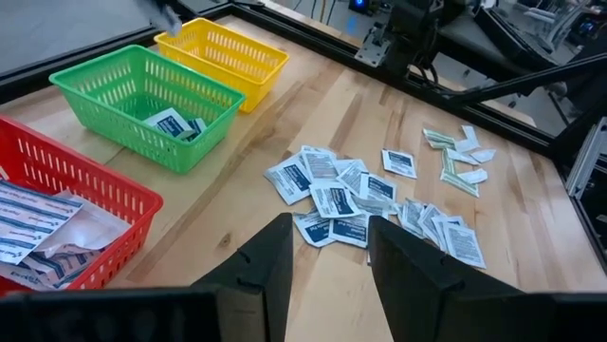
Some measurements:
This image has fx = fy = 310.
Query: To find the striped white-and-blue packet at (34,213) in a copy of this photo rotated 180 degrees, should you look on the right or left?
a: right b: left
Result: a
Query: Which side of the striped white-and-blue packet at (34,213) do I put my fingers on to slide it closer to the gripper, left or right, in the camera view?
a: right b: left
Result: b
